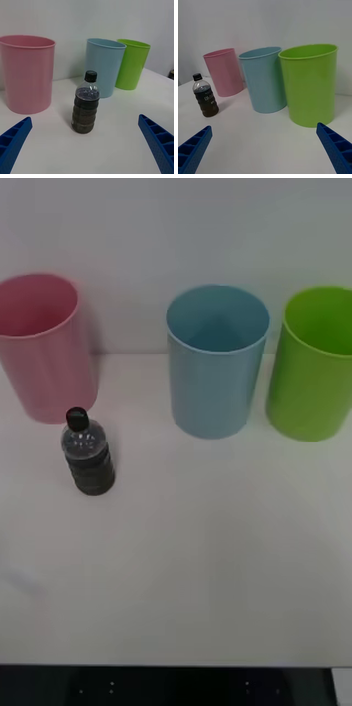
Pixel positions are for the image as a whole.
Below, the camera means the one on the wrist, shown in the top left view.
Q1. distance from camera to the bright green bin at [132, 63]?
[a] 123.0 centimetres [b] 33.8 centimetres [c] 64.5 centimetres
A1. [c] 64.5 centimetres

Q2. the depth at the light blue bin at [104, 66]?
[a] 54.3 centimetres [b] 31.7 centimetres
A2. [a] 54.3 centimetres

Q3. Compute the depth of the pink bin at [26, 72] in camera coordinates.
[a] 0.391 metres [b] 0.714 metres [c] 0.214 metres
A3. [a] 0.391 metres

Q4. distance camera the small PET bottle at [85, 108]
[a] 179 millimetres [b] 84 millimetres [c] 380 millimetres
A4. [c] 380 millimetres

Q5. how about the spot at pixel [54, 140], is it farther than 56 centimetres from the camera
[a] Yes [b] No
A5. [b] No

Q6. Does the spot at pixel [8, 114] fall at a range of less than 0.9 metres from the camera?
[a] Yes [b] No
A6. [a] Yes

